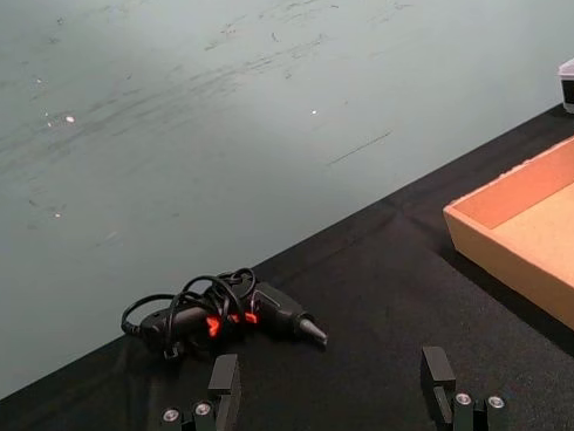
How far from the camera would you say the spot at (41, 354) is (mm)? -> The camera is 743 mm from the spot at (41, 354).
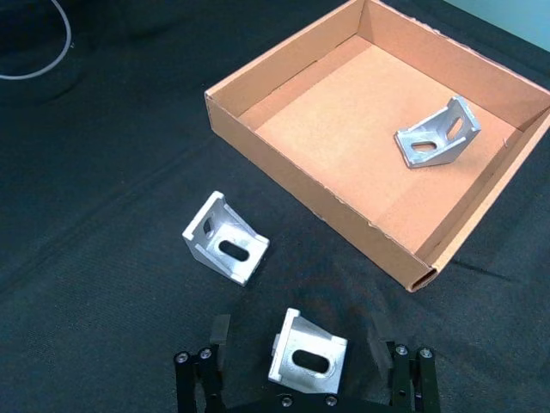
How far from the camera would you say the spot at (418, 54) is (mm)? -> The camera is 323 mm from the spot at (418, 54).
